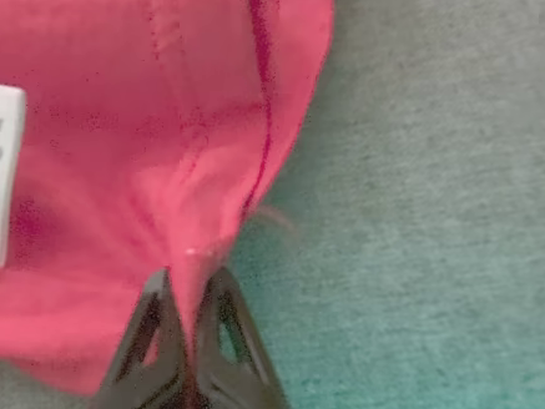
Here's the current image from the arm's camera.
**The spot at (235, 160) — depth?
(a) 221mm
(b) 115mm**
(b) 115mm

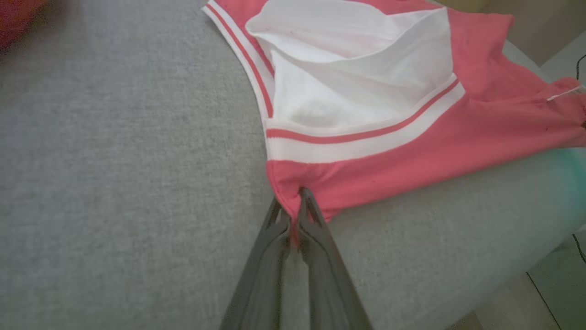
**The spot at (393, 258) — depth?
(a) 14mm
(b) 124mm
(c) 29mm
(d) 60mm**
(b) 124mm

